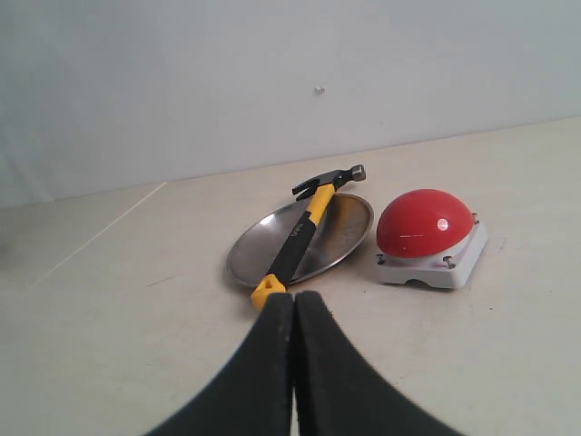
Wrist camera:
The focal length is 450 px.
I'm wondering whether the red button at pixel (424, 222) is less wide than 170 millimetres.
a) No b) Yes
=> b)
